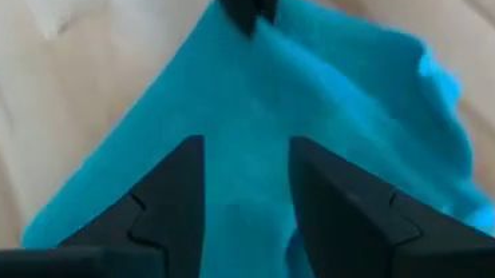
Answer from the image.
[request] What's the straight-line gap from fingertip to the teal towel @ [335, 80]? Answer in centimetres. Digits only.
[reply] 8.8
